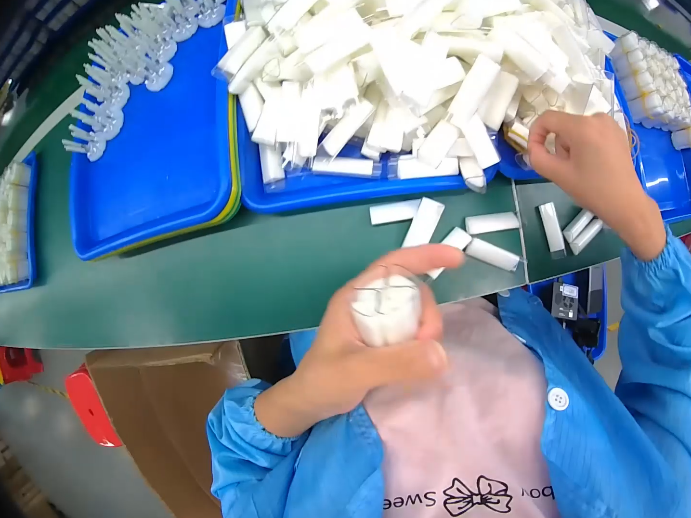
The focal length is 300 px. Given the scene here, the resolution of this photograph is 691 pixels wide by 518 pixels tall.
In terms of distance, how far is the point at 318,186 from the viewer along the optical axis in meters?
0.273

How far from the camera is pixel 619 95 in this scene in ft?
0.754

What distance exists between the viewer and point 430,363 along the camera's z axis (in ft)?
0.455

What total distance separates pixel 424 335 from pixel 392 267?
0.044 m

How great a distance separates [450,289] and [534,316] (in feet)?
0.637

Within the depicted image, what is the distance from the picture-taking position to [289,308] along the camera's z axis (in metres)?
0.296

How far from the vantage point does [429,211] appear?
25.2cm

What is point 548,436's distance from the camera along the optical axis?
0.140 meters

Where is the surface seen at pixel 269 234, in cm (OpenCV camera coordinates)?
(-7.6, -2.4, 28.9)

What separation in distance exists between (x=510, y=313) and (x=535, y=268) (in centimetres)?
9.2

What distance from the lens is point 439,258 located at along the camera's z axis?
0.540ft

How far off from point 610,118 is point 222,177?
0.314m

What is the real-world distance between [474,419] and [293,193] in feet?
0.803

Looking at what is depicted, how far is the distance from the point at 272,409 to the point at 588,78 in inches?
15.88

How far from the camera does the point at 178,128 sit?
0.818ft

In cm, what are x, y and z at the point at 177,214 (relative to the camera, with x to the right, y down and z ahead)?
(-16.4, -4.1, 24.9)

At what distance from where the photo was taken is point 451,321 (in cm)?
32.0

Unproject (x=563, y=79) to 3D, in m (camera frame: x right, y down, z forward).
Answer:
(0.171, -0.150, 0.159)
